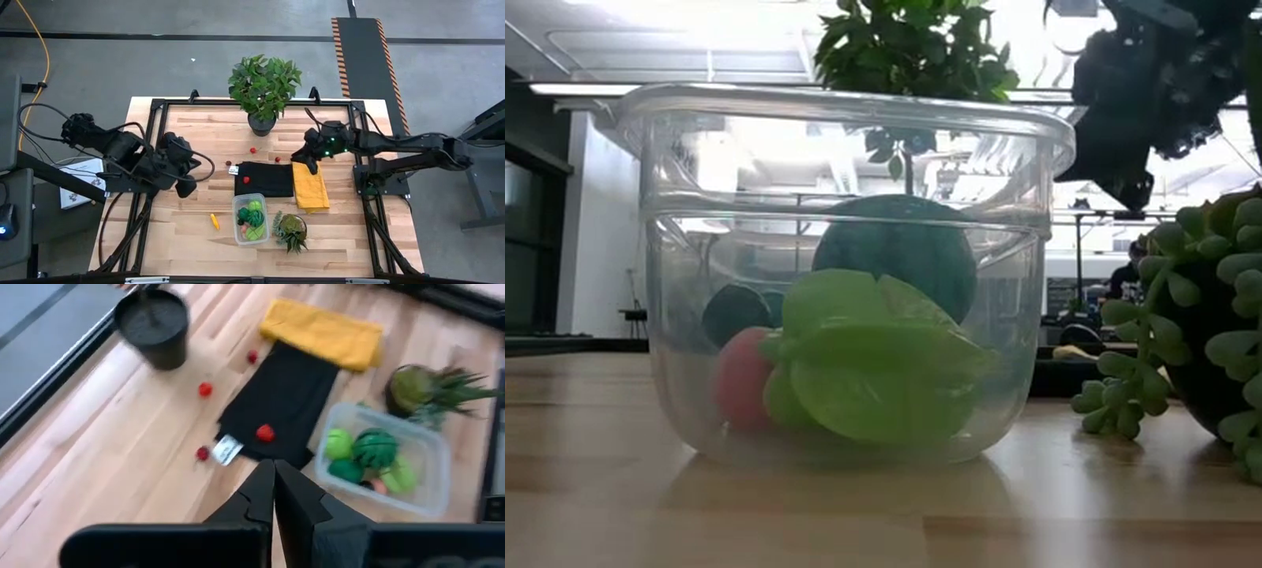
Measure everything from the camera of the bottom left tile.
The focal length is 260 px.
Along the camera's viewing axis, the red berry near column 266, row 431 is 0.421 metres out.
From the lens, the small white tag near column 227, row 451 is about 0.424 metres away.
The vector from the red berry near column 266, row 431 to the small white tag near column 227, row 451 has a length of 0.071 metres.
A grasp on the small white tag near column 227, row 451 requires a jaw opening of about 0.045 metres.
